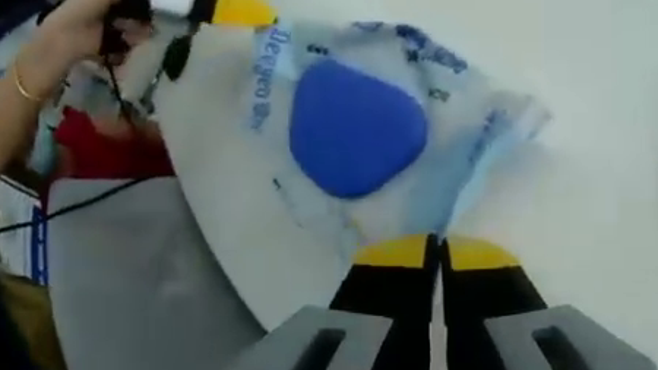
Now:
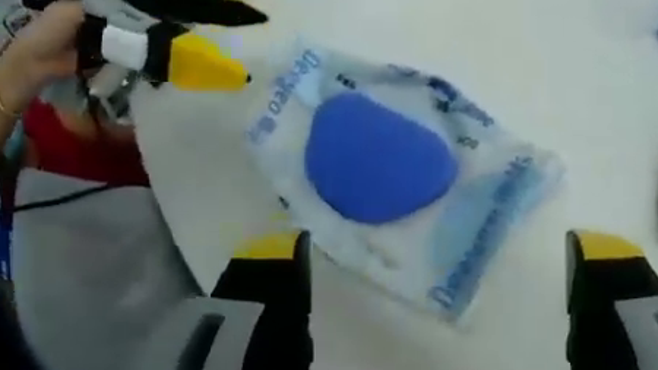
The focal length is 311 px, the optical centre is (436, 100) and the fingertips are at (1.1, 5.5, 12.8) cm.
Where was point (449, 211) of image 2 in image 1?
[422, 175]
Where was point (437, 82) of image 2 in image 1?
[406, 30]
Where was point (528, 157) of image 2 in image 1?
[506, 107]
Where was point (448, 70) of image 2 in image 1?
[424, 20]
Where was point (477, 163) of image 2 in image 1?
[449, 117]
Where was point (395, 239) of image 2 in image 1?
[371, 211]
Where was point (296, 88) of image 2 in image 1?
[274, 68]
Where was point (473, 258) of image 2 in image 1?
[443, 224]
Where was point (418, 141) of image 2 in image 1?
[389, 101]
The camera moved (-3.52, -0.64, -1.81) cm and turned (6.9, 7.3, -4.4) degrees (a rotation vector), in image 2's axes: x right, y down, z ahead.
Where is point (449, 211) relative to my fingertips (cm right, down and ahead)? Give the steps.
Same point in image 1: (422, 175)
Lens distortion: small
With the camera's turn undone = (422, 175) rotated by (-6.9, -7.3, 4.4) degrees = (373, 215)
Shift in x = 373 - 449 = -76 px
Pixels from centre = 373 - 436 = -63 px
Depth = (focal length × move right - pixels from centre × move ahead) / shift = (311 × (-3.52) - (-63) × (-1.81)) / (-76) = (-1094.72 - 114.03) / (-76) = -1208.75 / (-76) = 15.9 cm
Right of the camera ≈ 0.7 cm
Down from the camera ≈ 5.9 cm
Offset = (right, down, depth) - fingertips = (0.7, 5.9, 15.9) - (1.1, 5.5, 12.8) = (-0.4, 0.4, 3.1) cm
Is that point where the fingertips would close? no
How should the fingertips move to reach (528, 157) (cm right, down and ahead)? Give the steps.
Same point in image 1: (506, 107)
Lens distortion: small
With the camera's turn undone = (506, 107) rotated by (-6.9, -7.3, 4.4) degrees = (464, 148)
Shift in x = 464 - 528 = -64 px
Pixels from centre = 464 - 436 = 28 px
Depth = (focal length × move right - pixels from centre × move ahead) / shift = (311 × (-3.52) - 28 × (-1.81)) / (-64) = (-1094.72 - (-50.68)) / (-64) = -1044.04 / (-64) = 16.3 cm
Right of the camera ≈ 5.0 cm
Down from the camera ≈ 3.1 cm
Offset = (right, down, depth) - fingertips = (5.0, 3.1, 16.3) - (1.1, 5.5, 12.8) = (3.9, -2.4, 3.5) cm
Is that point where the fingertips would close? no
